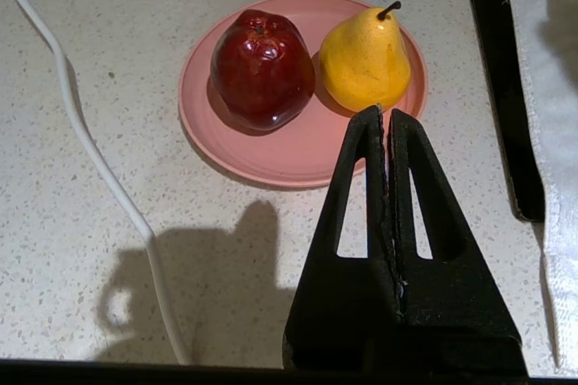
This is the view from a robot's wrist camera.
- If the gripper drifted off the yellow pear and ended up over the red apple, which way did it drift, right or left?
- left
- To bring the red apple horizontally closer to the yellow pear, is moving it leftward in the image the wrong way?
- yes
